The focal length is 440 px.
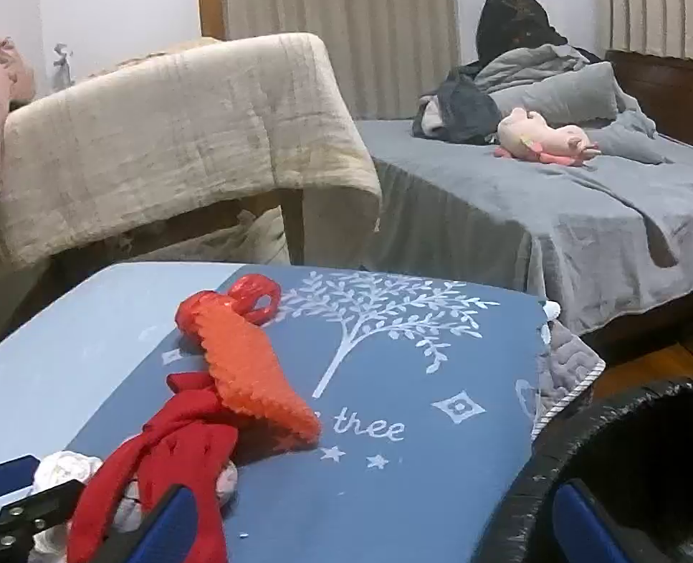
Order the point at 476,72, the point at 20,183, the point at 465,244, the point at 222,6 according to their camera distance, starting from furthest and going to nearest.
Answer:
the point at 222,6 > the point at 476,72 > the point at 465,244 > the point at 20,183

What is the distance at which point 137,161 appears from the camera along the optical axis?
2.122 ft

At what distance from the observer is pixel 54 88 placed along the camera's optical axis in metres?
1.935

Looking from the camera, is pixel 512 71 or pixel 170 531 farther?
pixel 512 71

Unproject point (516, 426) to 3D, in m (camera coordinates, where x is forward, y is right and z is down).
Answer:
(0.252, 0.107, 0.089)

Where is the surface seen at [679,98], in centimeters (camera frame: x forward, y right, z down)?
(195.5, 196.4, -124.0)

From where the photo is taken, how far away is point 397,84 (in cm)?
265.4

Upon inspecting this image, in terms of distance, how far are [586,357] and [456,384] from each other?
8.30 inches

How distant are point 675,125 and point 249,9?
2626 millimetres

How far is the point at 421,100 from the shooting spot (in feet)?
5.717

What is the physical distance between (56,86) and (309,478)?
105.90 inches

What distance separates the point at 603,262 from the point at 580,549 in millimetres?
899

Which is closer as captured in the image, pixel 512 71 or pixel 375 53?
pixel 512 71

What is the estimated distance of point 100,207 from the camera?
0.655 metres

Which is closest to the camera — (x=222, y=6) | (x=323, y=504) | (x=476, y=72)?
(x=323, y=504)

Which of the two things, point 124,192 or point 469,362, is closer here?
point 469,362

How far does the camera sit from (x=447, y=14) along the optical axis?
253.9cm

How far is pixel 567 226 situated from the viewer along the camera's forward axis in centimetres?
77.5

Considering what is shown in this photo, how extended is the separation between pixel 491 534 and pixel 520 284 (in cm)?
66.5

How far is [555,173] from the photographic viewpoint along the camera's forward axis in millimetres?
987

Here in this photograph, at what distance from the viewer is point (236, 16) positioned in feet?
7.253

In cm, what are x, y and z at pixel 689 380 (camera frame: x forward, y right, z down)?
(22.5, 23.1, 5.6)

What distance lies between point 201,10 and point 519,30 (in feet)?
6.621
